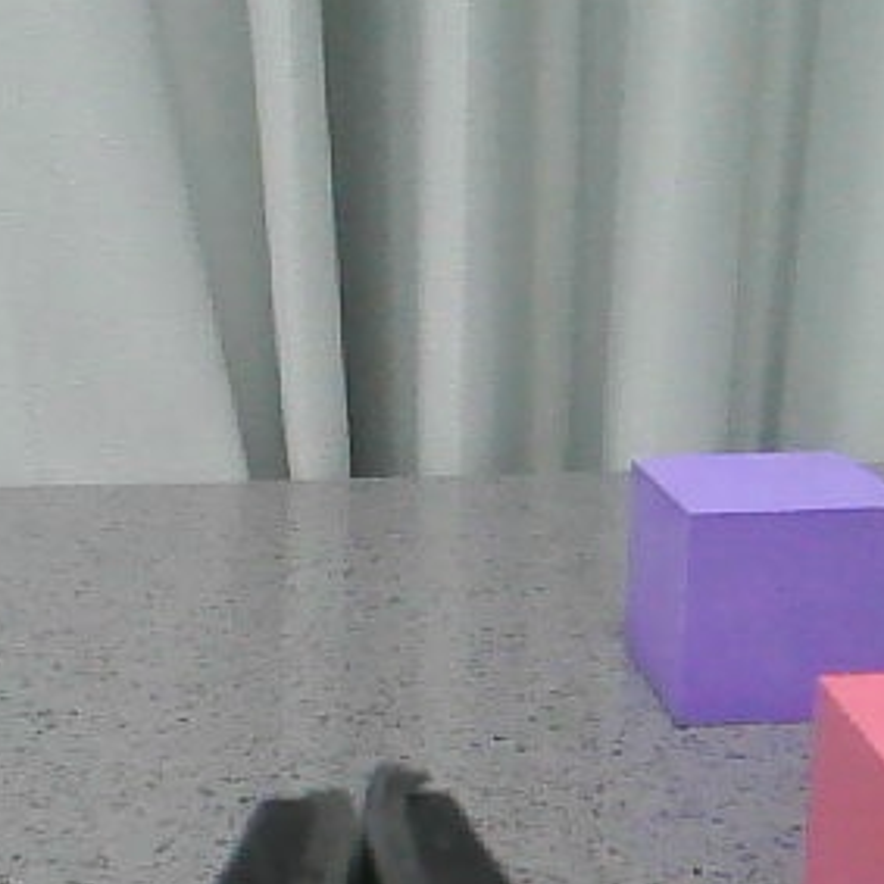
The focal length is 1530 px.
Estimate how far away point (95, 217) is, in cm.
62.9
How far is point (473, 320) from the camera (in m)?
0.649
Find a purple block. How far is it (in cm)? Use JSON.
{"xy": [769, 560], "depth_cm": 39.7}
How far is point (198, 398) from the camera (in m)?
0.657
